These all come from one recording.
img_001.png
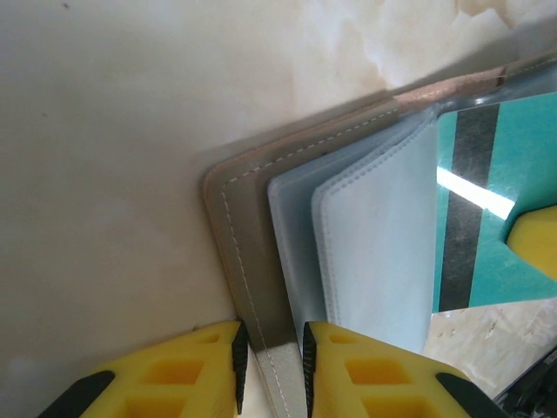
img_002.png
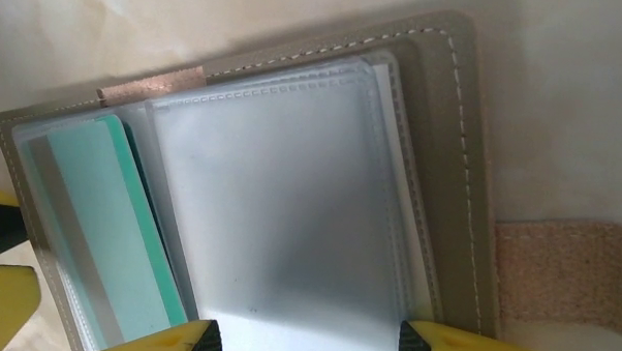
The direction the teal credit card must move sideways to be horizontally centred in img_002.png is right.
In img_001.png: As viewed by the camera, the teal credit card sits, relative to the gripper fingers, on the right.
